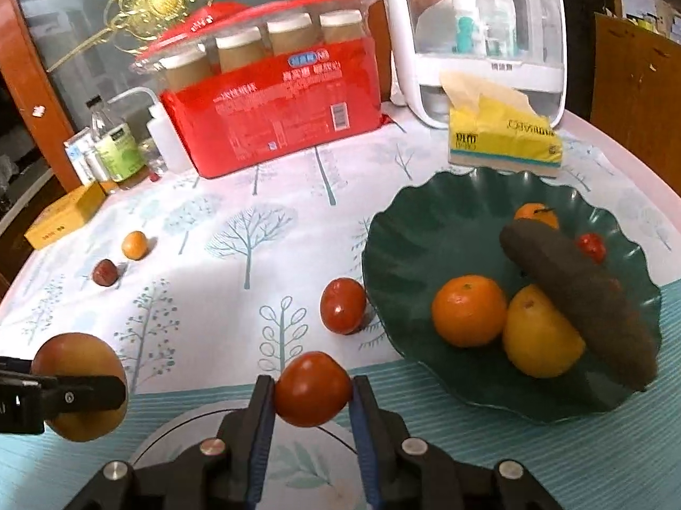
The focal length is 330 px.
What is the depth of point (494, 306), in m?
0.161
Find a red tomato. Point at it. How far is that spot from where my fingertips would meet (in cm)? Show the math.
Where the fingertips would meet: at (314, 389), depth ~ 12.9 cm
Red tomato: at (344, 297), depth ~ 20.5 cm
Forward = object depth - fingertip depth = 20.5 - 12.9 = 7.6 cm
Right of the fingertips ~ 1.9 cm
Down from the fingertips ~ -3.8 cm
Straight-line distance = sqrt(forward**2 + right**2 + down**2) = sqrt(7.6**2 + 1.9**2 + (-3.8)**2) = 8.7 cm
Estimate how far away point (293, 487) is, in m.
0.161
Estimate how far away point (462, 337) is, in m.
0.168
